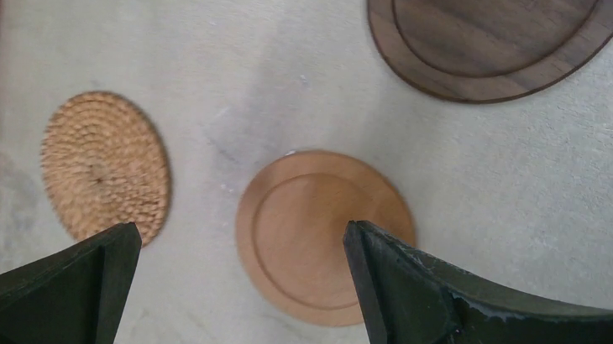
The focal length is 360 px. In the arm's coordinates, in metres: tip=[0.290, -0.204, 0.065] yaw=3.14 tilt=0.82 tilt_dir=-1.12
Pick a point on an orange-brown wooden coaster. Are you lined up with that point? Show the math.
Orange-brown wooden coaster: at (317, 190)
Where the gripper would land if lowered straight down: (283, 209)
Gap right in the image ~ 0.018 m
Gap up in the image ~ 0.011 m
Image right, in the arm's axes = (cos(yaw), sin(yaw)) = (cos(3.14), sin(3.14)) = (-1.000, 0.002)
Image up, in the arm's axes = (-sin(yaw), cos(yaw)) = (-0.002, -1.000)
Move = gap right * image right + gap up * image up = 0.018 * (-1.000, 0.002) + 0.011 * (-0.002, -1.000) = (-0.018, -0.011) m
Target = tip + move = (0.290, -0.204) + (-0.018, -0.011) = (0.272, -0.215) m
Length of the move = sqrt((-0.018)**2 + (-0.011)**2) = 0.021 m
Lined up (within 0.02 m)? 0.021 >= 0.02, so no
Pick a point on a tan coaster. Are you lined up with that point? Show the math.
Tan coaster: at (104, 162)
Where the gripper would land if lowered straight down: (283, 209)
Gap right in the image ~ -0.118 m
Gap up in the image ~ 0.020 m
Image right, in the arm's axes = (cos(yaw), sin(yaw)) = (cos(3.14), sin(3.14)) = (-1.000, 0.002)
Image up, in the arm's axes = (-sin(yaw), cos(yaw)) = (-0.002, -1.000)
Move = gap right * image right + gap up * image up = -0.118 * (-1.000, 0.002) + 0.020 * (-0.002, -1.000) = (0.118, -0.020) m
Target = tip + move = (0.290, -0.204) + (0.118, -0.020) = (0.408, -0.224) m
Length of the move = sqrt(0.118**2 + (-0.020)**2) = 0.120 m
Lined up (within 0.02 m)? 0.120 >= 0.02, so no
